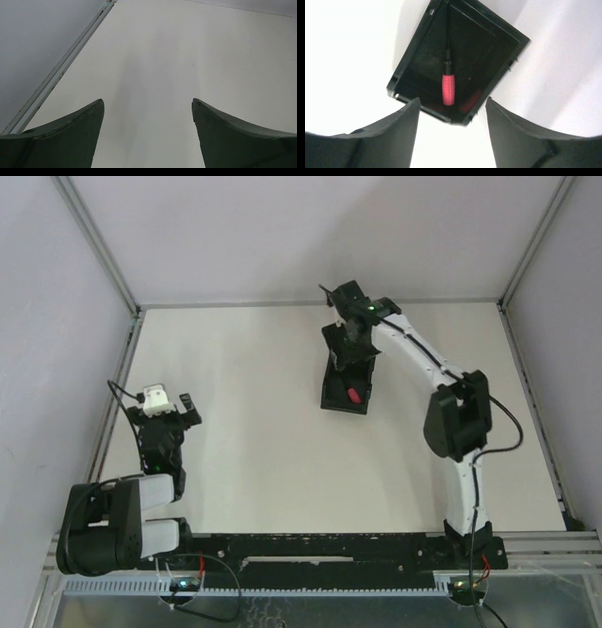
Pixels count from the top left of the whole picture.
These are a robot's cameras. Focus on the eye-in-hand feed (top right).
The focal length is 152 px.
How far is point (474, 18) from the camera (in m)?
0.231
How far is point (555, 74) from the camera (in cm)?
28.2
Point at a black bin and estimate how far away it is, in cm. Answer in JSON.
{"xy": [406, 59], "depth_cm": 18.8}
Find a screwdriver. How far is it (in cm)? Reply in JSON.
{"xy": [448, 89], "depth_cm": 25.1}
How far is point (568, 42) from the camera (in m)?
0.259
